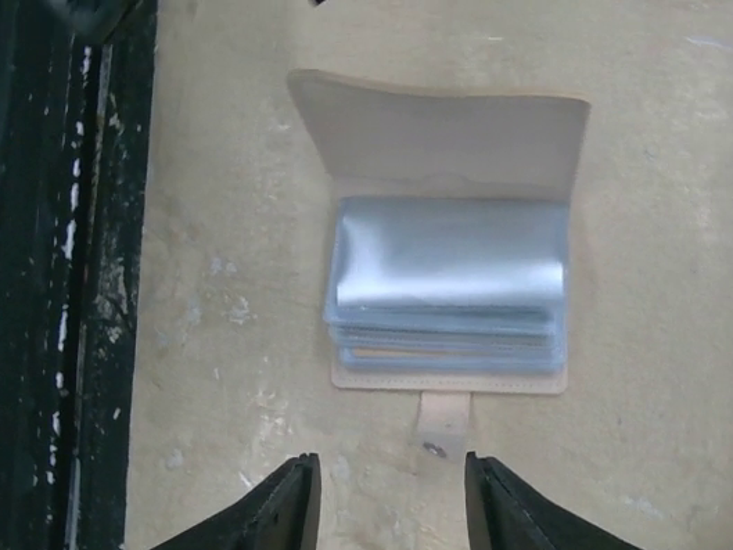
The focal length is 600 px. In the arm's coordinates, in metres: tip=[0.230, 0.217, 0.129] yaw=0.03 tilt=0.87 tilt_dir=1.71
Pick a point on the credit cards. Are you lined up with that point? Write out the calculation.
Credit cards: at (413, 353)
Where the gripper would land, going straight down: (429, 454)
Error right in the picture: about -0.006 m
Error up in the picture: about 0.044 m
Picture right, in the arm's axes = (cos(yaw), sin(yaw)) = (cos(0.03), sin(0.03)) = (1.000, 0.030)
Picture up, in the arm's axes = (-sin(yaw), cos(yaw)) = (-0.030, 1.000)
Move = error right * picture right + error up * picture up = -0.006 * (1.000, 0.030) + 0.044 * (-0.030, 1.000) = (-0.007, 0.044) m
New position = tip + move = (0.230, 0.217) + (-0.007, 0.044) = (0.223, 0.261) m
Distance to move = sqrt((-0.007)^2 + 0.044^2) = 0.045 m
Lined up (within 0.02 m)? 0.045 >= 0.02, so no
